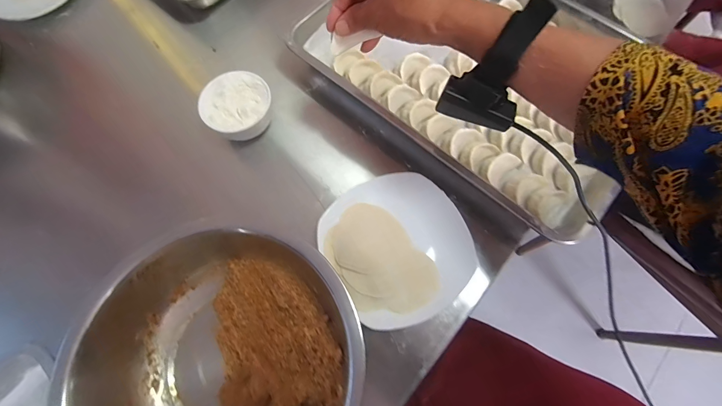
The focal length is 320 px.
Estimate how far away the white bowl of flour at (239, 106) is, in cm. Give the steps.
Opposite edges: (197, 106), (271, 106)
True size ≈ 10.5 cm
Size in the image = 271 - 197 = 74 px
Distance = focal length × true size / size in the image = 320 × 10.5 / 74 = 45.4 cm
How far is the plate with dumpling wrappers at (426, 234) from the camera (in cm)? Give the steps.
Opposite edges: (357, 184), (434, 316)
True size ≈ 19.1 cm
Size in the image = √((434 - 357)² + (316 - 184)²) = 153 px
Distance = focal length × true size / size in the image = 320 × 19.1 / 153 = 39.9 cm
